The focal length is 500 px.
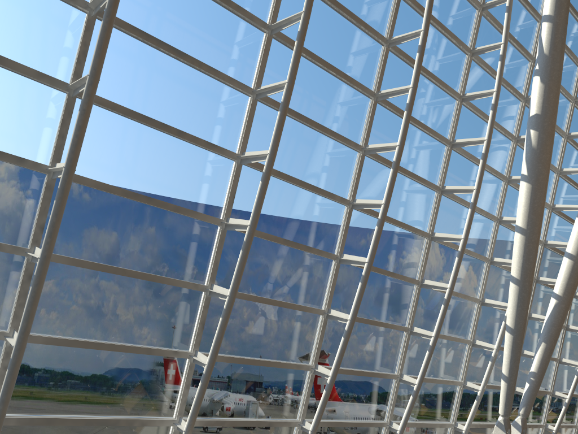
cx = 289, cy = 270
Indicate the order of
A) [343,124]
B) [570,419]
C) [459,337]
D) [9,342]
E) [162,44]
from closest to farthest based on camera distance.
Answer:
[9,342] < [162,44] < [343,124] < [459,337] < [570,419]

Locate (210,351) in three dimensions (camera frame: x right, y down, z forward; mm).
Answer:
(-1206, 1243, 7674)

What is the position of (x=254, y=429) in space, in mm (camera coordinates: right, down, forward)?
(-641, 2926, 9188)

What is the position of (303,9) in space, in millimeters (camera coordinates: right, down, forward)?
(227, -3967, 7567)

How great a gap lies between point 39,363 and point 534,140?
1048 centimetres

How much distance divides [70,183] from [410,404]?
840 centimetres

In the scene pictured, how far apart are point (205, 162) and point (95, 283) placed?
8.35 ft

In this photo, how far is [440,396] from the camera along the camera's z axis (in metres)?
12.7

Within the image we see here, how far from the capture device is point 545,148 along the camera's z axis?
35.4 feet

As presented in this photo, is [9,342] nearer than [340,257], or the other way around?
[9,342]

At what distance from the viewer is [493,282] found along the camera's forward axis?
44.7ft

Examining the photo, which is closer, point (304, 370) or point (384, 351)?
point (304, 370)

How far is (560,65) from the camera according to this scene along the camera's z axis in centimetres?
1063

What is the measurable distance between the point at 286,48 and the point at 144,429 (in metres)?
6.78

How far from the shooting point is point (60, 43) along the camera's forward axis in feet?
21.3

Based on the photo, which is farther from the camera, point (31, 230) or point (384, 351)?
point (384, 351)

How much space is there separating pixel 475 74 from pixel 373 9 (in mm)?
3650

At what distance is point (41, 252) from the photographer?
5925 mm

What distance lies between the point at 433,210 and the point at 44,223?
835cm

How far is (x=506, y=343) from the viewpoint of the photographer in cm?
1151

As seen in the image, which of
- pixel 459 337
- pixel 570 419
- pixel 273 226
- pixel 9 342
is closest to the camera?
pixel 9 342

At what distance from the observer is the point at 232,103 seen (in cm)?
814

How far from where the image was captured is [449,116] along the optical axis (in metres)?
11.6
